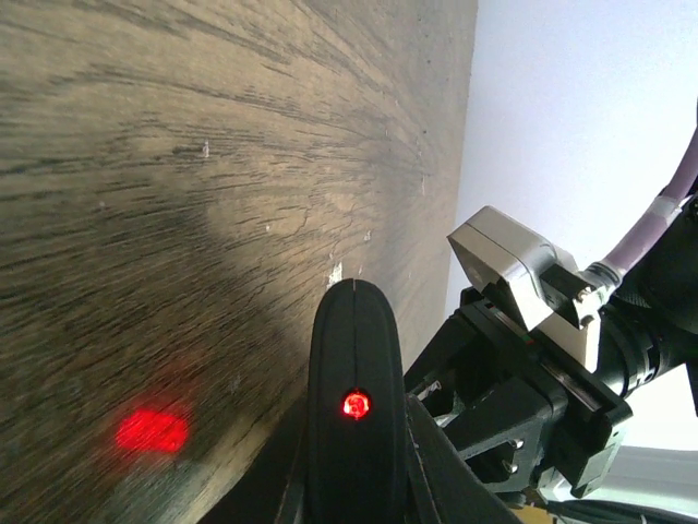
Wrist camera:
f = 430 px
Q1. Depth to the small red light at (357,405), please.
A1. ~6.1 centimeters

Q2. Which lies at the greater depth: pixel (600,92) or the red glow at (151,429)?
A2. Pixel (600,92)

Q3. Does pixel (382,121) appear deeper in the image than pixel (323,268)? Yes or no?
A3. Yes

Q4. In this image, which is closer: pixel (394,16) or pixel (327,124)?
A4. Pixel (327,124)

Q5. how far the small red light at (357,405) from the red glow at (151,429)
A5. ~3.6 centimeters

Q6. Less than 5.5 centimeters from the camera: is that where pixel (233,105) is? Yes or no?
A6. No

Q7. Guess how far pixel (183,283) is from the lens.
A7. ~7.4 centimeters

Q8. Tell me the distance between pixel (323,268) and pixel (327,124).
A8. ~4.5 centimeters

